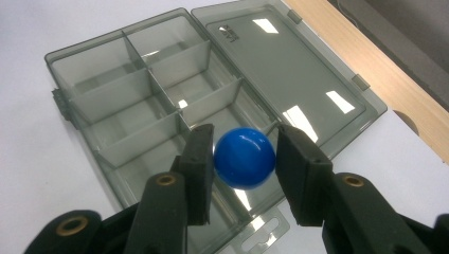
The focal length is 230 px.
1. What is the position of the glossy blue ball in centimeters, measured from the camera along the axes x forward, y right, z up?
[9.2, 0.8, -1.2]
